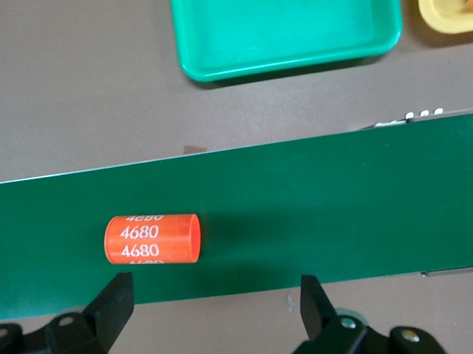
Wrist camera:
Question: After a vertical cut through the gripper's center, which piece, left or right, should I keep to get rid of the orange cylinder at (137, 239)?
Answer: right

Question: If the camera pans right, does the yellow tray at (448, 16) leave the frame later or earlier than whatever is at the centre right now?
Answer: later

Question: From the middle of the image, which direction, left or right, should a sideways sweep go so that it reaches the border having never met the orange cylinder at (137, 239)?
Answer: right

